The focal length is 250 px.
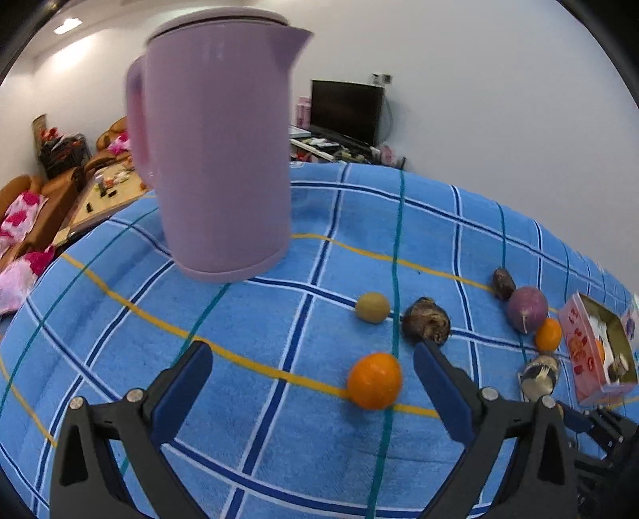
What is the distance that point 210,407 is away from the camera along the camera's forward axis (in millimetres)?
130

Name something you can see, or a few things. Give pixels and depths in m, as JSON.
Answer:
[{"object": "cloth", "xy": [280, 439], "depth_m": 0.122}, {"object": "small tan fruit", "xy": [372, 308], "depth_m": 0.184}, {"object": "orange", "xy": [374, 381], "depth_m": 0.131}, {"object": "lilac kettle", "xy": [216, 152], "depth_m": 0.144}, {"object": "dark rough root", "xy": [426, 325], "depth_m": 0.168}]

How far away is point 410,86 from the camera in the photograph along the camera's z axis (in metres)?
1.134

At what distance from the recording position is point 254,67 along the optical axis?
113 mm

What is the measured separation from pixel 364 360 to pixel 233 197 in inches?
5.80

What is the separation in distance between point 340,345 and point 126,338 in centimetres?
17.8

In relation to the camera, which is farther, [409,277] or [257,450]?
[409,277]

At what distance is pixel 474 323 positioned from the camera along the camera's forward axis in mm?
197

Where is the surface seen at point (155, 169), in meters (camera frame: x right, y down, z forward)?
(-0.124, -0.083, 0.152)

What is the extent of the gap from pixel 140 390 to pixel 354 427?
124mm

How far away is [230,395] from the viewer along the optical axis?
0.139m

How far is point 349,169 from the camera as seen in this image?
295 millimetres

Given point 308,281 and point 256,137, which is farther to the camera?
point 308,281

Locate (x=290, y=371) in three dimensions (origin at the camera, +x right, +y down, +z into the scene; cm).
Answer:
(-1.5, 6.7, 15.7)

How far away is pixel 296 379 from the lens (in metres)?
0.153

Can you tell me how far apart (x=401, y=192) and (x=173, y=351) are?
0.962ft

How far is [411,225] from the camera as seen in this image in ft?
0.868

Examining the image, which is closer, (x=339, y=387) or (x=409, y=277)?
(x=339, y=387)
